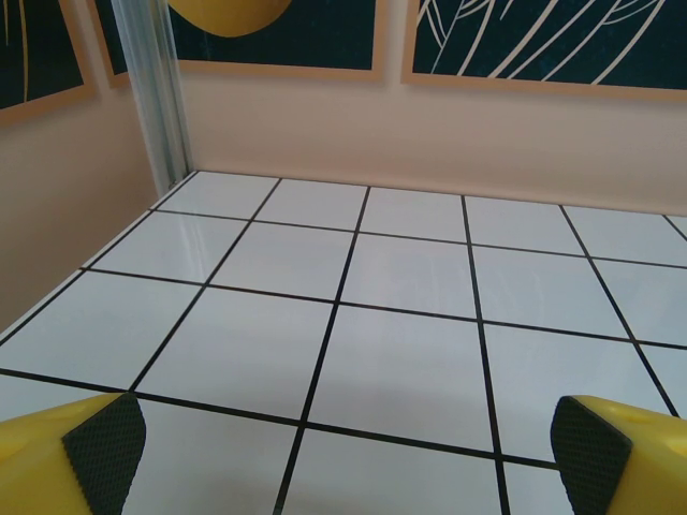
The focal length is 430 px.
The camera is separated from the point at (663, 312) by 30.2 centimeters.
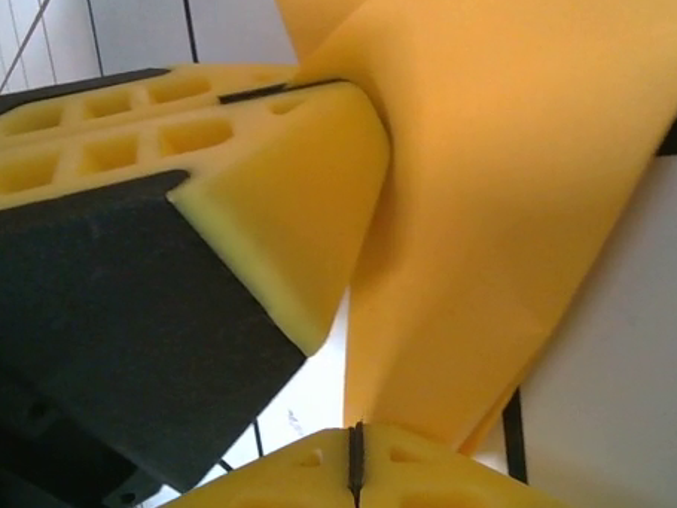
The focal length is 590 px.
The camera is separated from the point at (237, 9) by 13.5 centimeters.
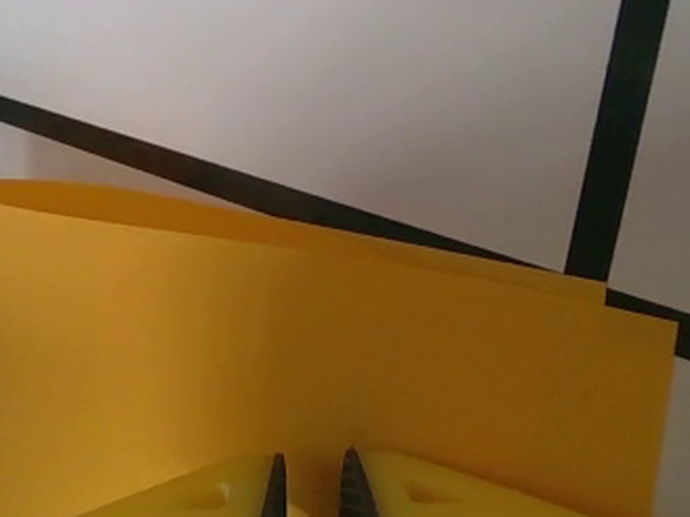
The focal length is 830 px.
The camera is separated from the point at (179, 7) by 9.7 centimeters.
